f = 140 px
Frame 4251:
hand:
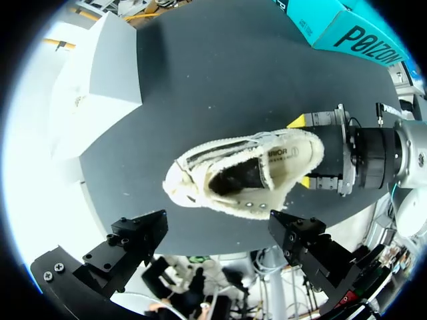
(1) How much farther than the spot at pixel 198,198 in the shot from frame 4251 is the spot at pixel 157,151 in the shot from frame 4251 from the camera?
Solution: Estimated 0.085 m.
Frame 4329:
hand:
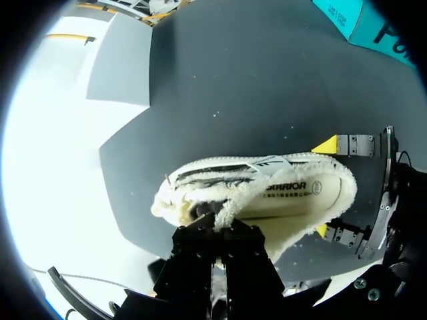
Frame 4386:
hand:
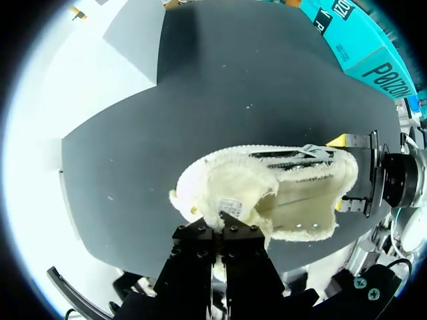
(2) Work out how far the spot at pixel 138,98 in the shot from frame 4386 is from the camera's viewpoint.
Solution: Its depth is about 0.197 m.
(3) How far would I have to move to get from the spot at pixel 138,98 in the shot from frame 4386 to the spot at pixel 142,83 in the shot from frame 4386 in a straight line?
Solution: 0.034 m or so.
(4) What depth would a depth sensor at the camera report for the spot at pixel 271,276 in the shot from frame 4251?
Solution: I'd say 0.696 m.
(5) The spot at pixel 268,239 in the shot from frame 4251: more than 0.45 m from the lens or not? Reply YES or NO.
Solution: NO
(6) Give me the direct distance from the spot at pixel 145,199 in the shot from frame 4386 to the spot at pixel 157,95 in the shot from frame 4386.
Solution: Estimated: 0.172 m.
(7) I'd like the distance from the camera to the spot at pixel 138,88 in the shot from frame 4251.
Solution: About 0.243 m.
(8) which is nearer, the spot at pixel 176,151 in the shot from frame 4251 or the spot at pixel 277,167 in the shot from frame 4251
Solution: the spot at pixel 277,167 in the shot from frame 4251
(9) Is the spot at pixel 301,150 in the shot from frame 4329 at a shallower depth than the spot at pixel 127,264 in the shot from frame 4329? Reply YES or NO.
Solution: YES
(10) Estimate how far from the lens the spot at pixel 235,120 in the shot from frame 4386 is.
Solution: Estimated at 0.191 m.
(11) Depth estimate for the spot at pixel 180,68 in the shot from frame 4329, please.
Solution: Roughly 0.206 m from the viewpoint.
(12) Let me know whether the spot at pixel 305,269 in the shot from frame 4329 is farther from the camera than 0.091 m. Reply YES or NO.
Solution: YES
